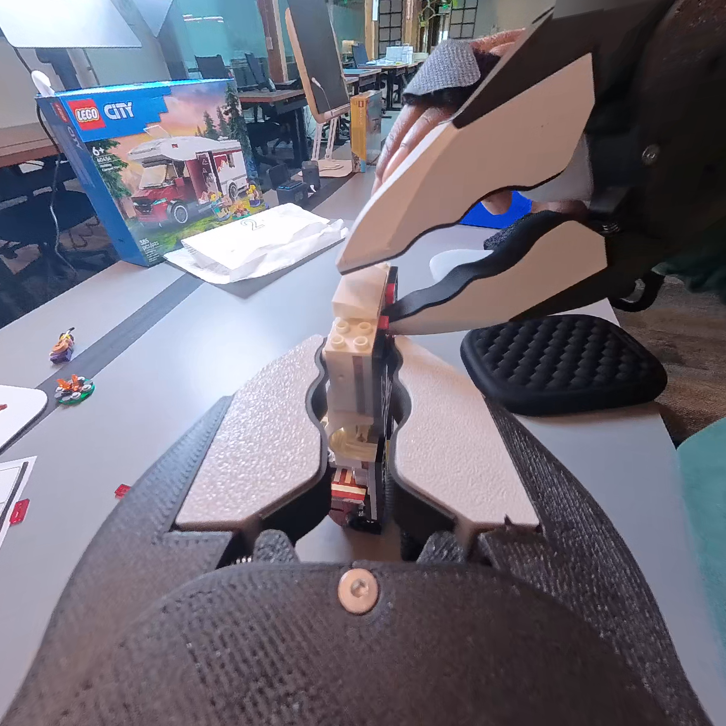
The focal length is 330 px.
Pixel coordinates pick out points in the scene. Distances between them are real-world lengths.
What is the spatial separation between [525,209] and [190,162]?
0.573m

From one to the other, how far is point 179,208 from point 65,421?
38.9 cm

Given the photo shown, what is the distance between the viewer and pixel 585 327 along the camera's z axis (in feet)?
1.213

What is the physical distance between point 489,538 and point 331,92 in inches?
48.88

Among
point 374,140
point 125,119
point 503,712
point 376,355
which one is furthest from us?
point 374,140

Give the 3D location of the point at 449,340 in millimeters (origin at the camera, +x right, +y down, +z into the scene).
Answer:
(101, -27, 389)

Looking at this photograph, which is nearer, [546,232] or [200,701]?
[200,701]

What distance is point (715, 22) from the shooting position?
9.1 cm

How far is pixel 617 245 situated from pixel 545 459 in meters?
0.097

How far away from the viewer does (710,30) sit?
9.1 cm

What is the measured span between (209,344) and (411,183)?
13.93 inches

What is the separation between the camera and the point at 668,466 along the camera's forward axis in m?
0.268

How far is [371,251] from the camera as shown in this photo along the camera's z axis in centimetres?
11.4

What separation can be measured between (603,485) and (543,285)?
21.3 cm

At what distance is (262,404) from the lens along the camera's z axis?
0.298ft

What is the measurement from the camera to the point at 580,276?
0.128 metres

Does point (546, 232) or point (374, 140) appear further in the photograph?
point (374, 140)

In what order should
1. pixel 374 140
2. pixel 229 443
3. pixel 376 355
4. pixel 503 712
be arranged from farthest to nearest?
pixel 374 140
pixel 376 355
pixel 229 443
pixel 503 712

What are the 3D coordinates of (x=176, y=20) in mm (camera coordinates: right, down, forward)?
(-2521, -4655, 4477)

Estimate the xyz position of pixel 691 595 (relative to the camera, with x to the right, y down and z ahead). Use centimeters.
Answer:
(20.2, 14.2, 20.6)

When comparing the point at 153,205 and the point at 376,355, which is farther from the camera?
the point at 153,205

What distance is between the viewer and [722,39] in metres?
0.093

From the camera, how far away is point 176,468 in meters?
0.073
